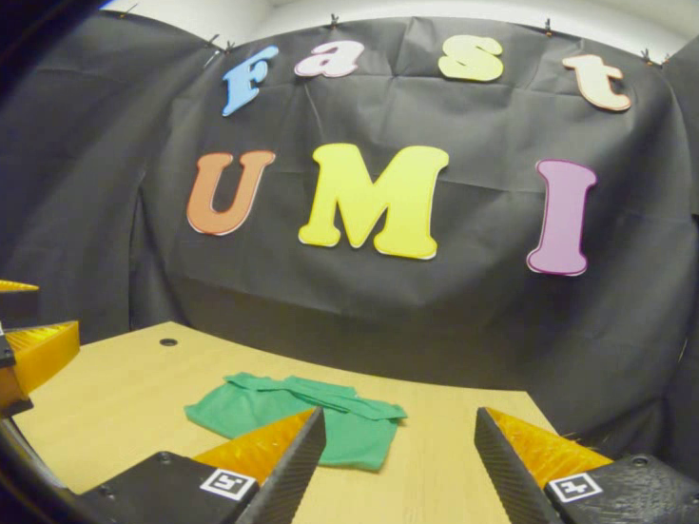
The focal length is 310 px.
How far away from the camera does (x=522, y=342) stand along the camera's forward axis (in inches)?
24.08

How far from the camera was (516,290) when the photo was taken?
23.88 inches

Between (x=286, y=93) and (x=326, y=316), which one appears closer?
(x=326, y=316)

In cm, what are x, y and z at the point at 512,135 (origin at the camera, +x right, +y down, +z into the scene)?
(39.6, -38.0, 64.1)

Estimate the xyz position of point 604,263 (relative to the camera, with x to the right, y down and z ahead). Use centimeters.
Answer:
(59.1, -0.5, 53.5)

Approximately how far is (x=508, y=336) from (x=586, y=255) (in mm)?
291

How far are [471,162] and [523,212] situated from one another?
191 millimetres

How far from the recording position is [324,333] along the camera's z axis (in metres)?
0.75

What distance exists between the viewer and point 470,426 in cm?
48.2

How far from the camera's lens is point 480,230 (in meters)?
0.64

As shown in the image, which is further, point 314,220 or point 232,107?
point 232,107

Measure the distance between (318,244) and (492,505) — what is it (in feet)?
2.35

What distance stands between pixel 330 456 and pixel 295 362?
1.307 feet

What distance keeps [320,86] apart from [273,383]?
0.94 meters

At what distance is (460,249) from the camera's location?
655 millimetres

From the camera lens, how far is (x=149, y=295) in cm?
90.9

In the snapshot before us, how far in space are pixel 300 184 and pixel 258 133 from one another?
0.28 metres

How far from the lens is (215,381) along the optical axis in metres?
0.59

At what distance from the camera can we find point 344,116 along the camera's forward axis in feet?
2.56

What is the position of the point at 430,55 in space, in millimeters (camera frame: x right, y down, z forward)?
(207, -740, 724)

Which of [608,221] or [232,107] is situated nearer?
[608,221]
